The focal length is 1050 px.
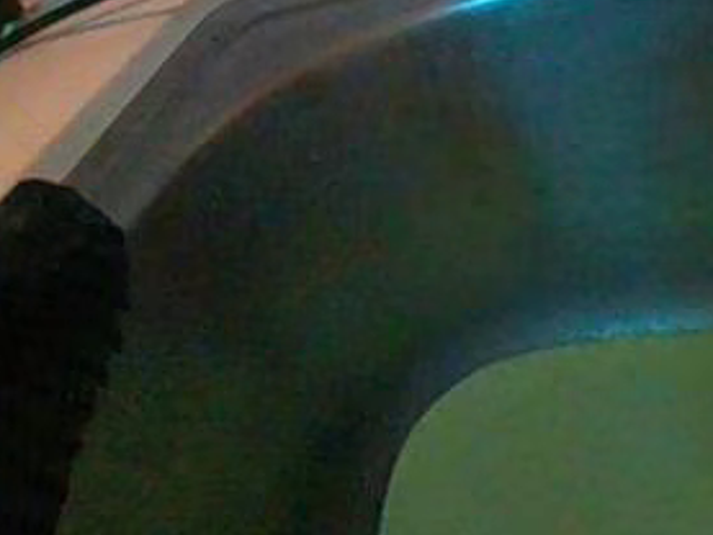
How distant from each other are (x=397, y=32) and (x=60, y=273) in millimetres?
288

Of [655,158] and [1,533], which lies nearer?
[1,533]

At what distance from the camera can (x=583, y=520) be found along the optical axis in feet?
1.170

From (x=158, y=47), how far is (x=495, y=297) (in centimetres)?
17.2

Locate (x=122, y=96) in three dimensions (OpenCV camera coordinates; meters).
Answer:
(-0.090, -0.067, 0.393)

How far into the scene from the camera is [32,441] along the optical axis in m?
0.081

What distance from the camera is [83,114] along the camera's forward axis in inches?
15.46

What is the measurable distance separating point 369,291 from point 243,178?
2.72 inches

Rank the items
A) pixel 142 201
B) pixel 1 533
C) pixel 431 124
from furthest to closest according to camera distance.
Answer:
pixel 431 124
pixel 142 201
pixel 1 533

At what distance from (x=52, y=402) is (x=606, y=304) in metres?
0.341

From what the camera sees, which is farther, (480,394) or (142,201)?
(480,394)

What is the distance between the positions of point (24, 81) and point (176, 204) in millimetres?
158

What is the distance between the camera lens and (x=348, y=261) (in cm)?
37.7

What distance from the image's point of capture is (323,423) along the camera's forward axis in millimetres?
381

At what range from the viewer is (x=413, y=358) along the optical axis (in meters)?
0.404

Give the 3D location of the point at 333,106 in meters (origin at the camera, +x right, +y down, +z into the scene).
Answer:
(-0.008, -0.059, 0.363)

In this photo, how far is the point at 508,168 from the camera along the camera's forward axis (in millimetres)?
378

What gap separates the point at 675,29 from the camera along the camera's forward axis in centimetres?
33.6

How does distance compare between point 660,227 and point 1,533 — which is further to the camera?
point 660,227

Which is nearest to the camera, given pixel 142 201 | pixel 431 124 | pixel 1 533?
pixel 1 533

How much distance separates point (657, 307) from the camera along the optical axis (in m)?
0.398

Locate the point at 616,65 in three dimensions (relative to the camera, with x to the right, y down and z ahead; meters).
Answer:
(0.091, -0.071, 0.350)

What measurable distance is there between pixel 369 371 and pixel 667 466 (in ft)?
0.371
